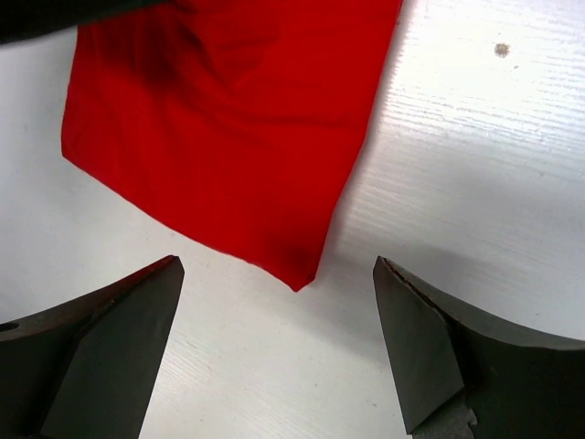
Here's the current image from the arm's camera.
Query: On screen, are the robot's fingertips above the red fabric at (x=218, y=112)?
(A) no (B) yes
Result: (A) no
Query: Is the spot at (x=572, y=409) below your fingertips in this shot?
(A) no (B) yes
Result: (B) yes
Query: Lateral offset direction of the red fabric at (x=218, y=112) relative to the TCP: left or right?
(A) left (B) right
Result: (A) left
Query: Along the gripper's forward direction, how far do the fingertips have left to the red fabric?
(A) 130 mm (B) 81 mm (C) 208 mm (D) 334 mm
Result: (A) 130 mm
